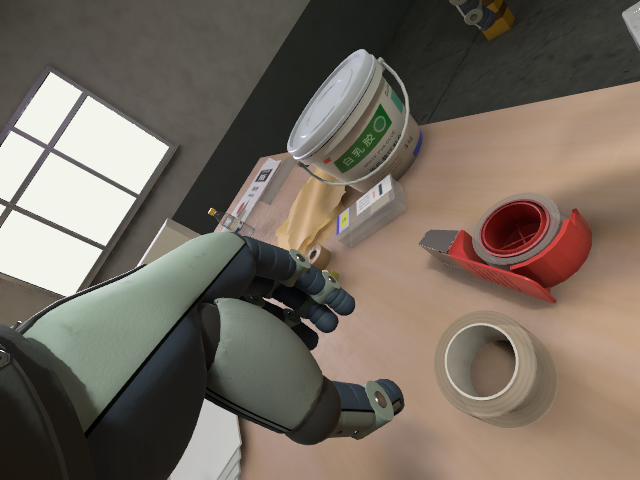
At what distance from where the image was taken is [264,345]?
0.078 metres

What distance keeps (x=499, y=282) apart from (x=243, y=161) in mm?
3412

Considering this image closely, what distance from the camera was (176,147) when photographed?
3.164 m

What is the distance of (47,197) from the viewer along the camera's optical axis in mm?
2911

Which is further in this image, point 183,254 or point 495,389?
point 495,389

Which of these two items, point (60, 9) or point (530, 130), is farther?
point (60, 9)

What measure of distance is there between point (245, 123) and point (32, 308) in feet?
8.960

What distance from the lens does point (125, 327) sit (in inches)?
2.39

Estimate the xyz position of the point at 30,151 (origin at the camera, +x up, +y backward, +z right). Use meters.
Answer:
(0.774, -2.806, -2.532)

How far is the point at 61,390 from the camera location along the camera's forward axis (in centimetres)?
4.6

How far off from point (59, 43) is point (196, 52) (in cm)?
110.9

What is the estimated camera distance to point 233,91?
3.350 meters

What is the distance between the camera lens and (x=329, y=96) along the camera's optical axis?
0.725 metres

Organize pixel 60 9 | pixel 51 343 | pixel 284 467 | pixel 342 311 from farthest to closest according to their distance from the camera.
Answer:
pixel 60 9
pixel 284 467
pixel 342 311
pixel 51 343

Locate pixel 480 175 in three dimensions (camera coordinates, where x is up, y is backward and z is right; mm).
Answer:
(109, -545, 272)

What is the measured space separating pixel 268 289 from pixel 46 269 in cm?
382.8

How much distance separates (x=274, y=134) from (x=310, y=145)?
3132 millimetres

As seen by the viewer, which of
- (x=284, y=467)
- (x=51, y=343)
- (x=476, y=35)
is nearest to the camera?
(x=51, y=343)

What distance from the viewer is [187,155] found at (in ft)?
10.814

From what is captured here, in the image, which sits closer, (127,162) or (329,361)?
(329,361)

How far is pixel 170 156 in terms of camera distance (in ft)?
10.364

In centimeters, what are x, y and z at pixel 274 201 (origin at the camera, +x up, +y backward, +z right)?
(17.9, -148.9, -21.1)

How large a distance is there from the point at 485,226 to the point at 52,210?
3.683 metres
